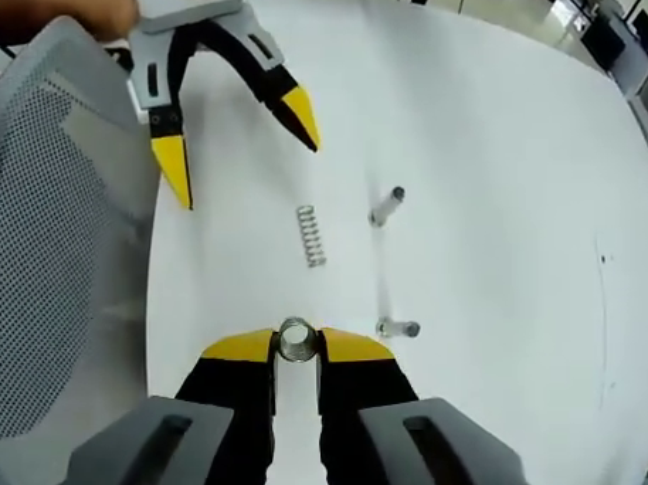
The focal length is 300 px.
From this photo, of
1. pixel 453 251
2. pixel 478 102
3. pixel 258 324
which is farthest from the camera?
pixel 478 102

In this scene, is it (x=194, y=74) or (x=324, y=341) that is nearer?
(x=324, y=341)

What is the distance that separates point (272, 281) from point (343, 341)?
15.2cm

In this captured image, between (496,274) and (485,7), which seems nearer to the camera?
(496,274)

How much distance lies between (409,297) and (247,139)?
216 mm

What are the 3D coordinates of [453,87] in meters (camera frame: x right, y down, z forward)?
(0.183, -0.202, 0.344)

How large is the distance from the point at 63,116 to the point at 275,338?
0.250 metres

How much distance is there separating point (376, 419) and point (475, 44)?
0.561 meters

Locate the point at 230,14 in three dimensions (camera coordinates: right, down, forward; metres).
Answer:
(-0.065, -0.166, 0.167)

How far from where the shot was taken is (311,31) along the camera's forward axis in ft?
1.113

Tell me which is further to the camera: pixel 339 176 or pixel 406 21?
pixel 406 21

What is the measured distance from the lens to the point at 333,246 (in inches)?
10.37

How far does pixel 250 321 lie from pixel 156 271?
94 mm

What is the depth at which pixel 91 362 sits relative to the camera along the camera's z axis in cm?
19.9

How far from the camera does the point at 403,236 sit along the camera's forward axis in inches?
10.83

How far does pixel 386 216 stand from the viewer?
252 mm

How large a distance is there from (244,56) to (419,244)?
0.727ft

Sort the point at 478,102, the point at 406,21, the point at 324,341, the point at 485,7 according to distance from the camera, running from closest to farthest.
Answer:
the point at 324,341
the point at 478,102
the point at 406,21
the point at 485,7

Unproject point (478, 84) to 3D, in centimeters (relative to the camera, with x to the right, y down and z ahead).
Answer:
(23.6, -21.9, 35.6)

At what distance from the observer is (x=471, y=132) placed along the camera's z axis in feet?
1.066

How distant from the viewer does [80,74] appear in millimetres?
167

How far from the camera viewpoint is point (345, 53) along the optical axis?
334 mm

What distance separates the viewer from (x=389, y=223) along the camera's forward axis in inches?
10.89
